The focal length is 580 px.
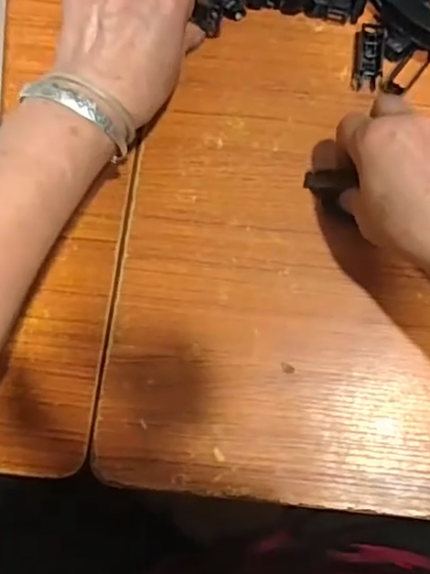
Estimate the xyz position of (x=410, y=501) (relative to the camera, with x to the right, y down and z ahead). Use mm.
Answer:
(126, 138, 362)

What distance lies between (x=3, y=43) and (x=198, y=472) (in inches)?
13.15

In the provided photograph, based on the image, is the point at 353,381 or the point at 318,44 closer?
the point at 353,381

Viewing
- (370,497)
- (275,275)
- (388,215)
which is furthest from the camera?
(275,275)

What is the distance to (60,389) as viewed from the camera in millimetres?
392

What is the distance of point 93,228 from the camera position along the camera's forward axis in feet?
1.362

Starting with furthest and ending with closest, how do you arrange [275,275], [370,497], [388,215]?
[275,275] → [370,497] → [388,215]

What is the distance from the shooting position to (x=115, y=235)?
414mm

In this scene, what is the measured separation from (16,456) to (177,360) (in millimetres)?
117

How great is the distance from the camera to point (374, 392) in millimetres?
377

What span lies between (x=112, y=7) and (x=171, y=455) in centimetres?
27.6

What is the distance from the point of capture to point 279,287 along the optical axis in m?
0.398

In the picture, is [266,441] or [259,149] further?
[259,149]

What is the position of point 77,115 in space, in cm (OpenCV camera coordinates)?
(-7.6, -9.6, 34.0)

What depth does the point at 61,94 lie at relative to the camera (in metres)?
0.344

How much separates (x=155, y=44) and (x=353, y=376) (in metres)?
0.242

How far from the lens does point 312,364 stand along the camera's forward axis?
0.385 metres

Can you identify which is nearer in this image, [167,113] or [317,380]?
[317,380]

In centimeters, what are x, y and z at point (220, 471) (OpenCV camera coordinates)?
(0.5, 11.9, 37.5)

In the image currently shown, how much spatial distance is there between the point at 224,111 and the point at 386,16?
0.136 m

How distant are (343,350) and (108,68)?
0.748ft

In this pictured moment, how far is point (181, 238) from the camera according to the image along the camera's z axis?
409mm

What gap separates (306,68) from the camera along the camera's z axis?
1.410 feet
